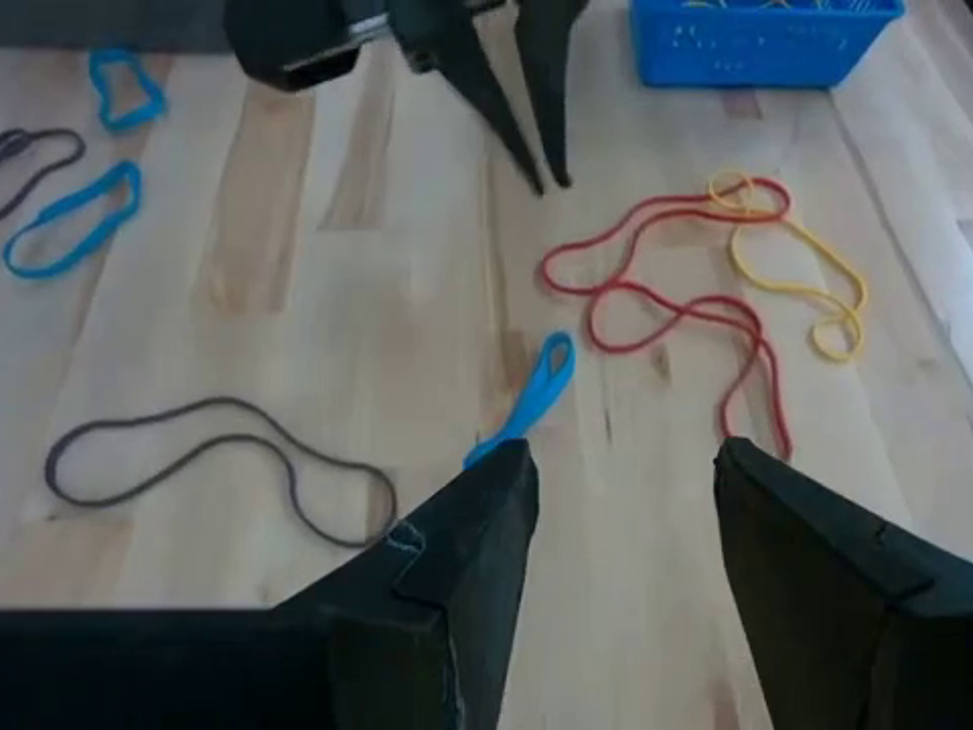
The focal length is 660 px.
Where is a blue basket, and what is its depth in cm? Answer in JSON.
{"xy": [744, 41], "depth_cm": 37.4}
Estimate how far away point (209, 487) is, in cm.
25.9
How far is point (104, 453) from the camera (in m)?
0.26
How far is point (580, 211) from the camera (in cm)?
34.7
